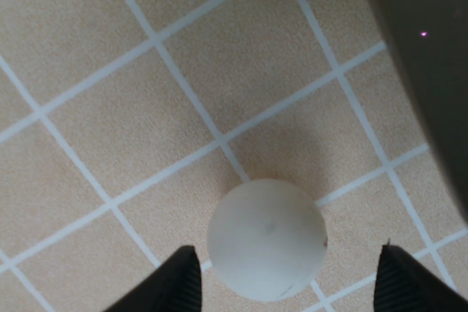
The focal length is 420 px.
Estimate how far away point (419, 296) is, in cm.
8.7
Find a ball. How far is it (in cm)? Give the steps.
Pixel: (266, 237)
Edges: (252, 181), (281, 299)
Span in pixels = √((281 - 252)² + (299 - 181)²) = 122 px
True span ≈ 3.6 cm
Depth = focal length · true span / span in pixels = 420 · 3.6 / 122 = 12.4 cm
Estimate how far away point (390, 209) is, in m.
0.154
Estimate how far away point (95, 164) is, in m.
0.146
